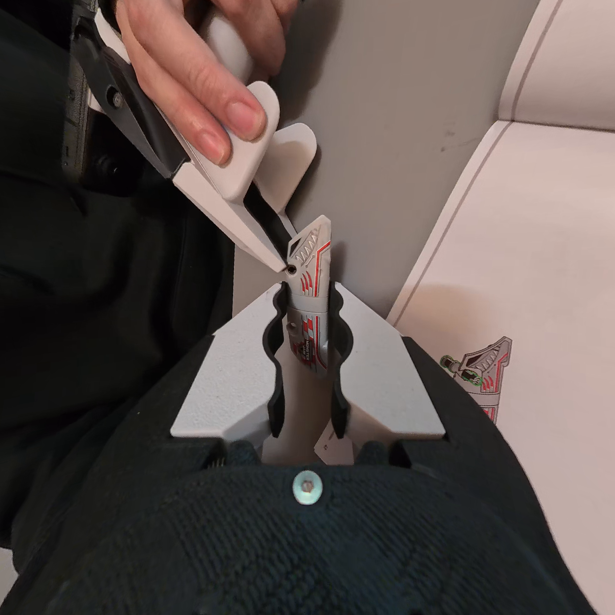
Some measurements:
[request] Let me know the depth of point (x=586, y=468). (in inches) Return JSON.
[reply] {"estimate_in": 3.6}
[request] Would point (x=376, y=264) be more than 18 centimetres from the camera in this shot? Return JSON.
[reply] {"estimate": false}
